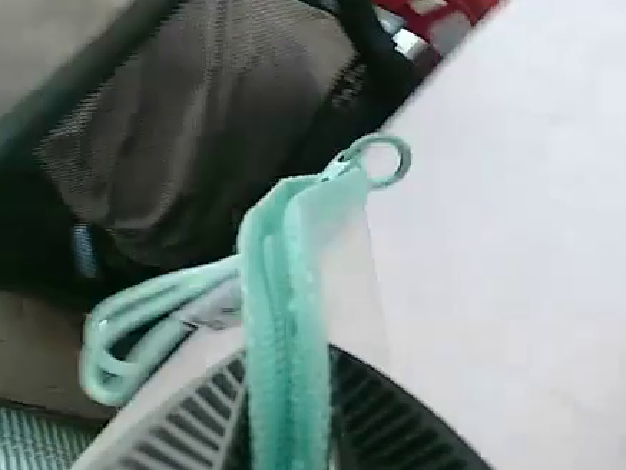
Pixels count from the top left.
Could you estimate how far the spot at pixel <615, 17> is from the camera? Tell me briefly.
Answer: Roughly 44.4 cm from the viewpoint.
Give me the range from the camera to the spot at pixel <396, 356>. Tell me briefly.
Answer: Somewhere near 39.9 cm.
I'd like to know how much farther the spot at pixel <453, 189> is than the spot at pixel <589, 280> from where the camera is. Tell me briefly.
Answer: Close to 9.9 cm.
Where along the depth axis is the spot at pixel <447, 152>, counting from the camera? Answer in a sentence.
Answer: I'd say 47.1 cm.
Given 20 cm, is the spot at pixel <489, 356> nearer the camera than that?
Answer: No
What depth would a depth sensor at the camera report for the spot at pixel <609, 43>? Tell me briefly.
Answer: Approximately 43.3 cm.
